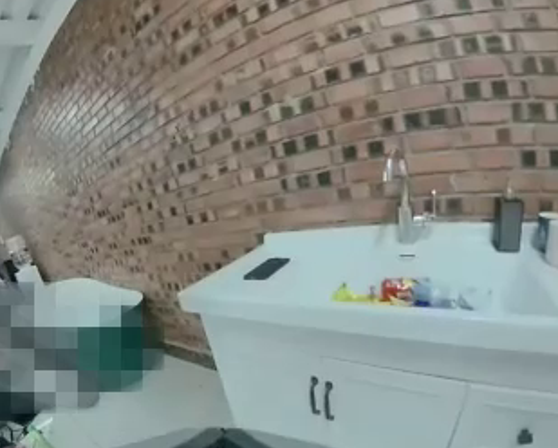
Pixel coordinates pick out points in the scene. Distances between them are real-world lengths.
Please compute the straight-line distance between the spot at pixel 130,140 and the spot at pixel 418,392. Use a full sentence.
The distance of the spot at pixel 130,140 from the spot at pixel 418,392 is about 158.6 centimetres.

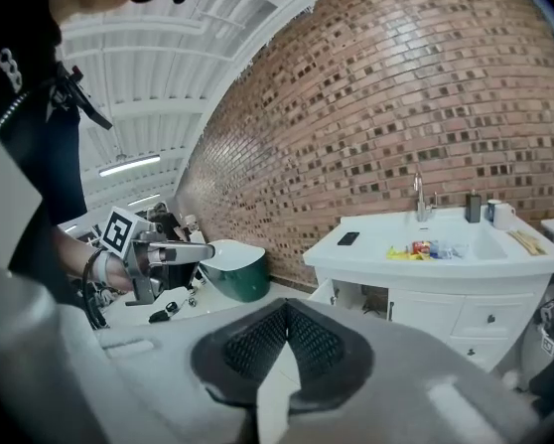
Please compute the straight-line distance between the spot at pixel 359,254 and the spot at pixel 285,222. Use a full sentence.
The distance of the spot at pixel 359,254 from the spot at pixel 285,222 is about 91.8 centimetres.

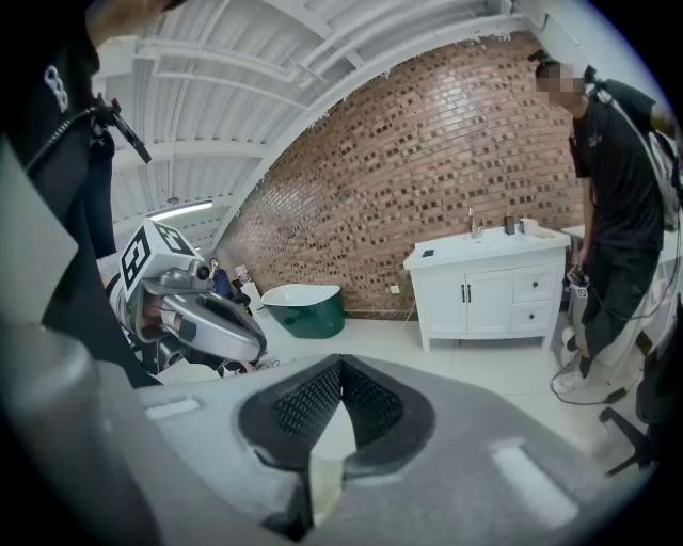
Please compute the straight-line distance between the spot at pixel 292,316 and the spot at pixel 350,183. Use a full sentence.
The distance of the spot at pixel 292,316 from the spot at pixel 350,183 is about 164.7 centimetres.

